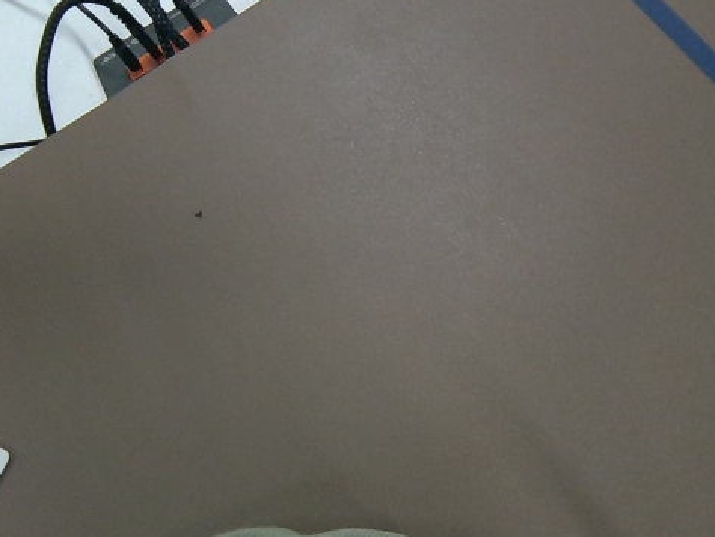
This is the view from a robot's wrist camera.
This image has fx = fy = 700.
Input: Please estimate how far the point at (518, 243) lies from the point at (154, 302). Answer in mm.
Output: 155
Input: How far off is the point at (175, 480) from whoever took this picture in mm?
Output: 276
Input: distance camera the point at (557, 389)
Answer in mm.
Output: 258
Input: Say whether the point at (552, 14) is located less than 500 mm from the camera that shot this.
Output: yes
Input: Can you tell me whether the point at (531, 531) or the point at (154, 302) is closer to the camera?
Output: point at (531, 531)
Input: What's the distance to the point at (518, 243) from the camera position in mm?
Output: 279
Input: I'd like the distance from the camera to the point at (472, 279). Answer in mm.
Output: 278
